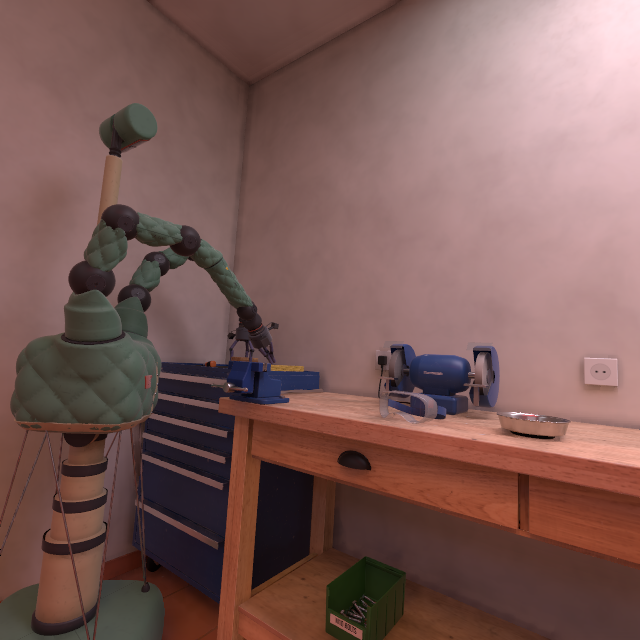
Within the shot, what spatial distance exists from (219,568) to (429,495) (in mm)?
954

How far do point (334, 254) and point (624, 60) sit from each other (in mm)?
1229

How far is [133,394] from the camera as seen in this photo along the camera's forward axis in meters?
1.124

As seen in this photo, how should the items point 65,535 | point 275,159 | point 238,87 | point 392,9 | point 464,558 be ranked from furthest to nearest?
point 238,87 > point 275,159 > point 392,9 > point 464,558 > point 65,535

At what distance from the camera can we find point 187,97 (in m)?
2.045

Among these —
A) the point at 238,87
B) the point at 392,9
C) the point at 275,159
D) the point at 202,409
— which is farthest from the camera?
the point at 238,87

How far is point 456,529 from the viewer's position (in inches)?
53.44

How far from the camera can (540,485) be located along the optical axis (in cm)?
74.3

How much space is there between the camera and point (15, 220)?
1.430 meters

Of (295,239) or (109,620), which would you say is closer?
(109,620)

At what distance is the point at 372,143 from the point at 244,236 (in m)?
0.912

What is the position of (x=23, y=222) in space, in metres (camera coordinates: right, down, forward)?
(-1.146, -0.377, 1.450)

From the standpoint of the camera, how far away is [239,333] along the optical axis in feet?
5.540

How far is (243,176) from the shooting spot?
2334 mm

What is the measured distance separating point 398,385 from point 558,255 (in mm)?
700

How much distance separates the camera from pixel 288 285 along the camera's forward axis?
199.5 cm

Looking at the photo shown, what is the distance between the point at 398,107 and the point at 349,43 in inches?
21.76

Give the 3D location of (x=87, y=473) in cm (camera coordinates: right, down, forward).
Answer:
(-71.3, 47.1, 115.1)

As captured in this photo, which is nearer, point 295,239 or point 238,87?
point 295,239

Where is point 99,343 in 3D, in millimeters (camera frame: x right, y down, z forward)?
(-627, 67, 1067)

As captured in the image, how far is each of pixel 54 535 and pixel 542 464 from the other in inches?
52.31

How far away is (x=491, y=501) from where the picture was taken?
31.12 inches

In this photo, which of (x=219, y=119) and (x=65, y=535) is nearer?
(x=65, y=535)
